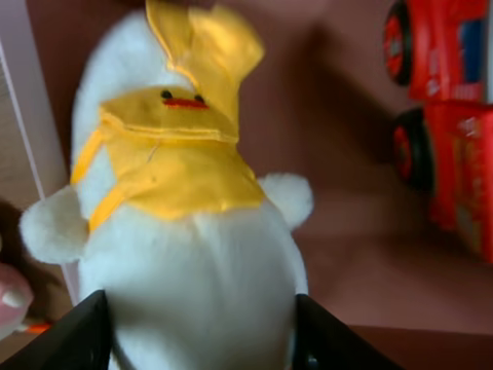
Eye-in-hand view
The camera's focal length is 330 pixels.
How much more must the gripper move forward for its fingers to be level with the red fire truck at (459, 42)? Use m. 0.031
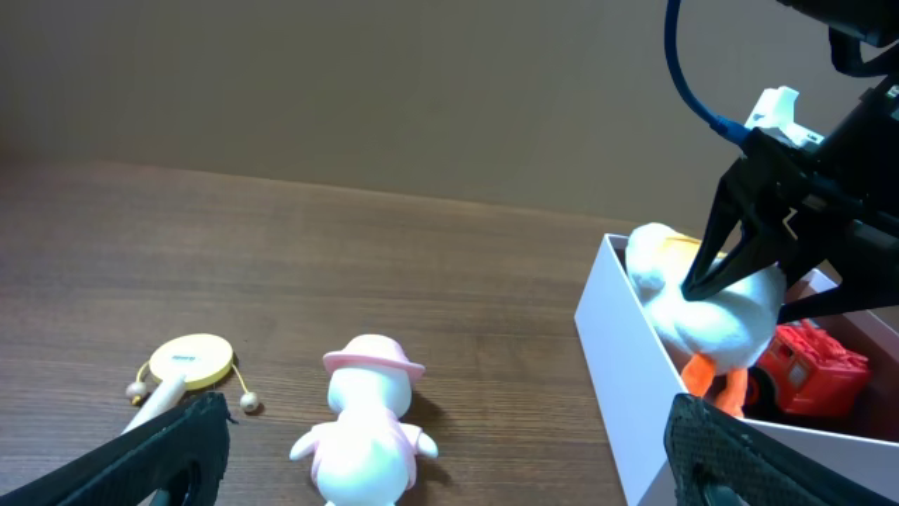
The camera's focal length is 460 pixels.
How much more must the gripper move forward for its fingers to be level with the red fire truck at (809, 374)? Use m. 0.173
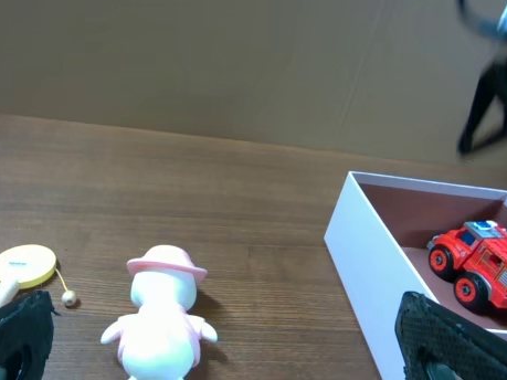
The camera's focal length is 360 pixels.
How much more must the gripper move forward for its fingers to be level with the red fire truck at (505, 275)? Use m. 0.180
